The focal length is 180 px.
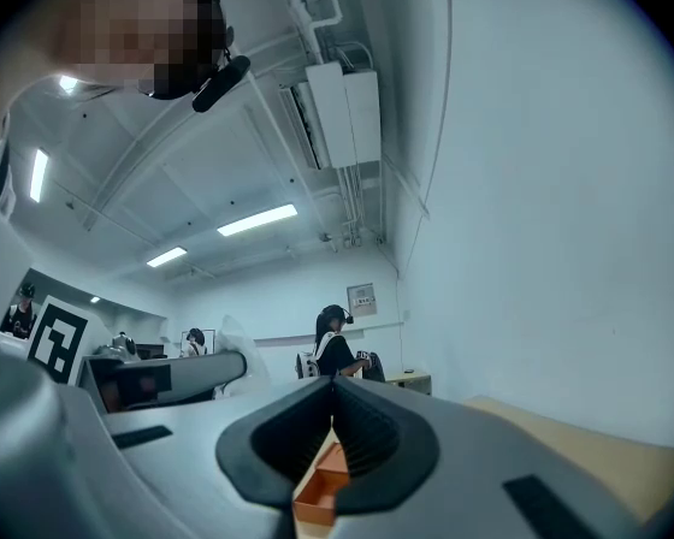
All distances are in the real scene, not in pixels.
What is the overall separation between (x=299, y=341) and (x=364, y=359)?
2057 mm

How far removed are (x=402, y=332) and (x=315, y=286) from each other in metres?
1.728

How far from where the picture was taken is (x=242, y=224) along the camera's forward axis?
2336 millimetres

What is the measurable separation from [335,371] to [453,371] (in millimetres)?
956

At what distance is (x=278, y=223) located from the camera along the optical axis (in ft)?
10.217

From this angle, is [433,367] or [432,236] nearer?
[432,236]

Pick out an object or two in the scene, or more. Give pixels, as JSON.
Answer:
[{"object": "box", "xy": [318, 491]}]

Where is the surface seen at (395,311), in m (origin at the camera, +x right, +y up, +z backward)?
(0.980, -0.686, -2.913)

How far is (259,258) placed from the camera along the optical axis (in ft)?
11.969

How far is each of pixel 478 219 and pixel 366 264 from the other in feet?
8.518

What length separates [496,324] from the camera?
0.693 metres

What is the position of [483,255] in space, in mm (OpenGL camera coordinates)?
(725, 80, -769)

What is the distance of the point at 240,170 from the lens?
2233 millimetres

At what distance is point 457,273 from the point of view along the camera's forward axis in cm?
106.4

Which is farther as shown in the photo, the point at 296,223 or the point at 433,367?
the point at 296,223

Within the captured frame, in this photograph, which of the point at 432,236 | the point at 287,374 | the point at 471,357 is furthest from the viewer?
the point at 287,374

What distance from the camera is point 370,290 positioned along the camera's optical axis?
10.309ft

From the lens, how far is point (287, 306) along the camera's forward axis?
3.322 m
